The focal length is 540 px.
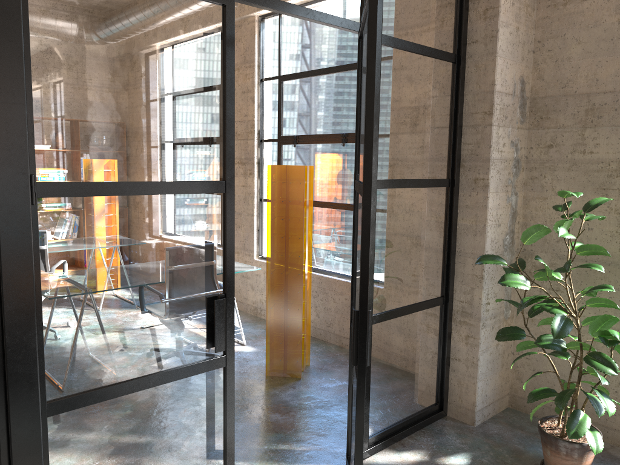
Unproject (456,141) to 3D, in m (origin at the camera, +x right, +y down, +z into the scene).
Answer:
(0.91, -0.57, 3.33)

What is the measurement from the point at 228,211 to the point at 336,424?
72.5 inches

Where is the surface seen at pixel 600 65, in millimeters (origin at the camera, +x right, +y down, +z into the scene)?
(1705, -977, 3146)

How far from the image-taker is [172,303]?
214cm

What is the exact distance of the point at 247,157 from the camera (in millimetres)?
5764

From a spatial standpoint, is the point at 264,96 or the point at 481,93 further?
the point at 264,96

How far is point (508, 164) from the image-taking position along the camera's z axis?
3377 mm

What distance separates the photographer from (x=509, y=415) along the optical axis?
361 centimetres

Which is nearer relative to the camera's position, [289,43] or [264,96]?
[289,43]

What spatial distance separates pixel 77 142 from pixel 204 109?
1.71 ft

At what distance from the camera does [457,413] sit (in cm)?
353

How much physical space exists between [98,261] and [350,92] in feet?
10.7

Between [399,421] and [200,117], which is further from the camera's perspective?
[399,421]

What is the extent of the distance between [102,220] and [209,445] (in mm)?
1102

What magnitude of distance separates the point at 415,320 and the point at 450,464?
0.82m

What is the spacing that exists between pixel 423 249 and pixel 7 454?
234 centimetres

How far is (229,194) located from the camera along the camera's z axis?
7.39 ft

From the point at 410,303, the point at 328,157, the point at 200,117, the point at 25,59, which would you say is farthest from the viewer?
the point at 328,157

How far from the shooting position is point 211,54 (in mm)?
2140

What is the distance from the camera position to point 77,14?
5.86 ft

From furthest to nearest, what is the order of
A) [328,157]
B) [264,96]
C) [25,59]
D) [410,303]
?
[264,96] → [328,157] → [410,303] → [25,59]

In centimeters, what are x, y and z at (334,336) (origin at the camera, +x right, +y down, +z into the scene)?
(23, 97, 497)

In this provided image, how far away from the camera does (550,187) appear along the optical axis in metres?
3.41
